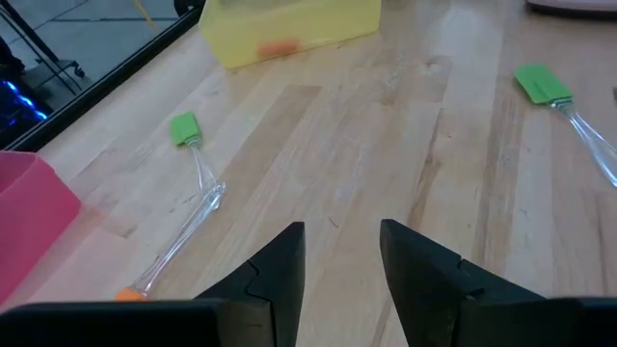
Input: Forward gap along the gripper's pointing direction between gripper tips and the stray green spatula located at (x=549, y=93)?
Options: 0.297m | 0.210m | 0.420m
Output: 0.210m
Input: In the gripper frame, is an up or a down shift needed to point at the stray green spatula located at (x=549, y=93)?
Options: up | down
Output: up
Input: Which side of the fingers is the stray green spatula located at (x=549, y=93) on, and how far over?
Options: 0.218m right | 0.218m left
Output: 0.218m right
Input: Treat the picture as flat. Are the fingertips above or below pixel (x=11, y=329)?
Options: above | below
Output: above
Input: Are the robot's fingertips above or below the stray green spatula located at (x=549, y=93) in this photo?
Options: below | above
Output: below
